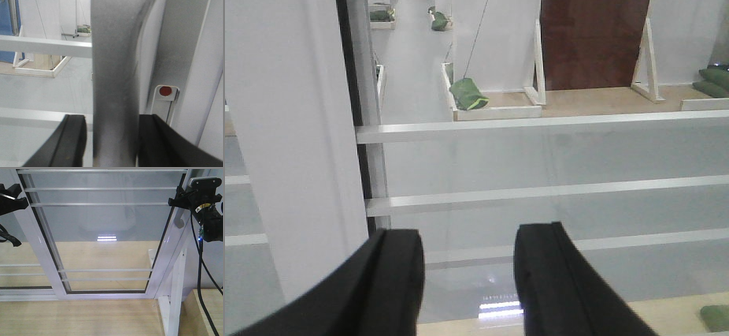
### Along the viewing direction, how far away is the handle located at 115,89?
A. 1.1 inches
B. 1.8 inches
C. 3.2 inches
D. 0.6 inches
C

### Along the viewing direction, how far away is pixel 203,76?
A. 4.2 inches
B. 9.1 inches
B

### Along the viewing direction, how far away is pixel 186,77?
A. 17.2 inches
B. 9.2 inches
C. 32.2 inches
B

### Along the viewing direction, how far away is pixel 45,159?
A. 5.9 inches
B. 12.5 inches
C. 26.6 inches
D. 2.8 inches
D

